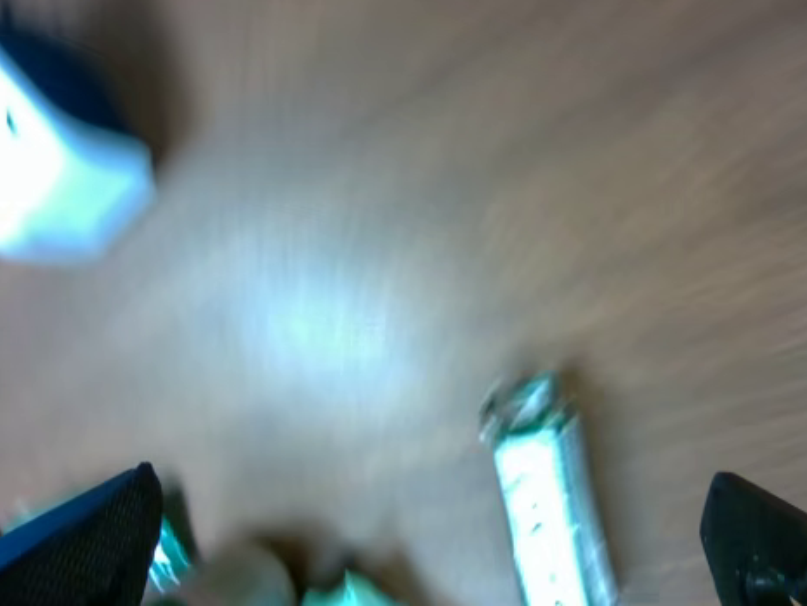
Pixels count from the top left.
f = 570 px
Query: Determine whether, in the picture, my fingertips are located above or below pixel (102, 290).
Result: Below.
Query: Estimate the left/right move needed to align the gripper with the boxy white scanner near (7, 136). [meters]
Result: 0.201 meters left.
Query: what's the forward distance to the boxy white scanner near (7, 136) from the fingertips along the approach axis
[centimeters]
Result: About 19.6 centimeters.
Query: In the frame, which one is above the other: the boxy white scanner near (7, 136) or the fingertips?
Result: The boxy white scanner near (7, 136).
